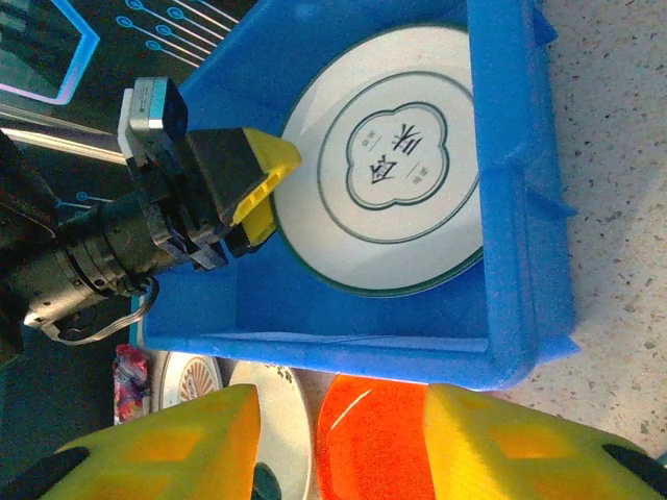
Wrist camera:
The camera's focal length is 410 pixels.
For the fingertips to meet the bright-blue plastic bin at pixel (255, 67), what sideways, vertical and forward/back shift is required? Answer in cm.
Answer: It's 6.8 centimeters left, 6.3 centimeters up and 30.0 centimeters forward.
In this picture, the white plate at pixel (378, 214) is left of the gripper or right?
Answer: I'd say right.
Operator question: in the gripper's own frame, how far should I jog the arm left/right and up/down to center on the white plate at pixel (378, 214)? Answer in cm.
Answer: To center the white plate at pixel (378, 214) on the tool axis, the gripper moves 2.6 centimeters right and 2.1 centimeters down.
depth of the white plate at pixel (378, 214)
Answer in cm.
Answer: Roughly 26.4 centimeters.
